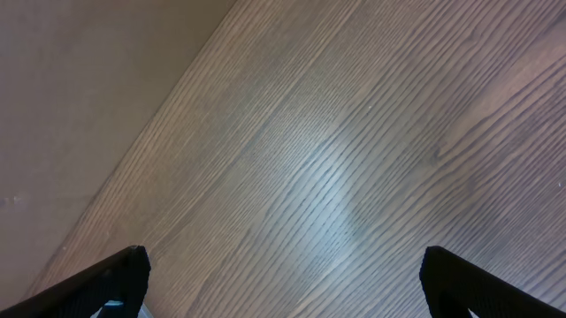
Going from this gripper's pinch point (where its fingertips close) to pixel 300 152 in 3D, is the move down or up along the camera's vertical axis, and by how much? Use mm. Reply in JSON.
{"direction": "up", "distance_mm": 43}

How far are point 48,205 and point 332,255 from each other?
445 mm

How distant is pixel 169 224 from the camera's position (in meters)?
0.466

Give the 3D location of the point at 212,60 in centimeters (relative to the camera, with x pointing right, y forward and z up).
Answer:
(-11.0, 46.3, 15.8)

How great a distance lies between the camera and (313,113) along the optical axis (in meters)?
0.408

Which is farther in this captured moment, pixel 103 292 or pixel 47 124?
pixel 47 124

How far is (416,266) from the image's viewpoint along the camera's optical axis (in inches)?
14.00

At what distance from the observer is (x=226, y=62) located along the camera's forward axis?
455 millimetres

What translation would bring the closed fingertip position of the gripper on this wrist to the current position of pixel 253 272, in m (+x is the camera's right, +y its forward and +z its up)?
(-0.039, 0.323, -0.133)

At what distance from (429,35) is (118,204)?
549 millimetres

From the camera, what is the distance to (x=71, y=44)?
12.64 inches

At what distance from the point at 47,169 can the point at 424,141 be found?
51.8cm

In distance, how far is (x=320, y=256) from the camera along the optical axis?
1.283 ft

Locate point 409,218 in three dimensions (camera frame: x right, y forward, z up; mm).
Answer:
(164, 362, -77)

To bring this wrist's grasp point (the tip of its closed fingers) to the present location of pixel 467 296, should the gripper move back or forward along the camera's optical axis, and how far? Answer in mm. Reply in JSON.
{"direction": "back", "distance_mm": 23}

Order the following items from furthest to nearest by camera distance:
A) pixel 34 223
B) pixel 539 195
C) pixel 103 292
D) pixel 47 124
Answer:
pixel 34 223
pixel 47 124
pixel 539 195
pixel 103 292

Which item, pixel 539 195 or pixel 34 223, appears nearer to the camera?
pixel 539 195

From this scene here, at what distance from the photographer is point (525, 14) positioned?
13.40 inches

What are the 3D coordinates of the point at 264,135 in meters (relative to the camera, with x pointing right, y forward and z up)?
(-0.023, 0.428, 0.033)

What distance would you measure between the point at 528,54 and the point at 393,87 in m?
0.153

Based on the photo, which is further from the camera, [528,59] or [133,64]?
[133,64]

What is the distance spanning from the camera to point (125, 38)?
14.31 inches

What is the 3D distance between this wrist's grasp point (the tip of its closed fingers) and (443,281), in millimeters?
49

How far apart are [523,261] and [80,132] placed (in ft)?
1.926

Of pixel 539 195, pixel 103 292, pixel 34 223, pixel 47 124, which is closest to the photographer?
pixel 103 292

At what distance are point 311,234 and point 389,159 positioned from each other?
0.146 meters

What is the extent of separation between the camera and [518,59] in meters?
0.339
